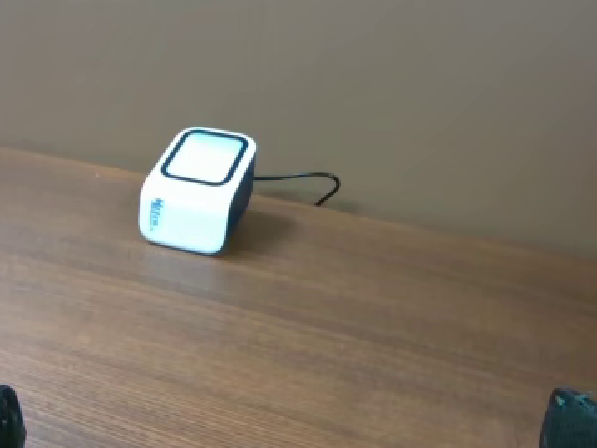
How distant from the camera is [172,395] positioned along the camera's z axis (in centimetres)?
35.1

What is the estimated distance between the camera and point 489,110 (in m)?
0.58

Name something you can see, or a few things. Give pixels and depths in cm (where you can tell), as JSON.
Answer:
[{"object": "thin black cable", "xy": [306, 175]}, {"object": "scanner", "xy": [197, 192], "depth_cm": 50.2}]

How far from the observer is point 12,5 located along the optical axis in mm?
657

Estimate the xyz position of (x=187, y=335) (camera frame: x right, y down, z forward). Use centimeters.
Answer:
(-8.5, 8.4, 40.7)

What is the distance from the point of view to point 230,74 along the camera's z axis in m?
0.63

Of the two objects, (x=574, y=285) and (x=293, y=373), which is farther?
(x=574, y=285)

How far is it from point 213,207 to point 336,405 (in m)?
0.22

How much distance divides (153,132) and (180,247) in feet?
0.75

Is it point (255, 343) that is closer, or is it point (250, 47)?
point (255, 343)

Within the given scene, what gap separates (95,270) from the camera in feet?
1.55

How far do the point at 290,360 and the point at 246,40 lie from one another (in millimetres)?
381

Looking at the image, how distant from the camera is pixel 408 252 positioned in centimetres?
57.0

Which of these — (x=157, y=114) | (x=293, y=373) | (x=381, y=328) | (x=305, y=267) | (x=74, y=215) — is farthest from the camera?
(x=157, y=114)

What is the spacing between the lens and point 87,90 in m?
0.68

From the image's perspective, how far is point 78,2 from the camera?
0.64m

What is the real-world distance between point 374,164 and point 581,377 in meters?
0.32

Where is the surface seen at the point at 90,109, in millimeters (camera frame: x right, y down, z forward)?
(-271, -150, 691)
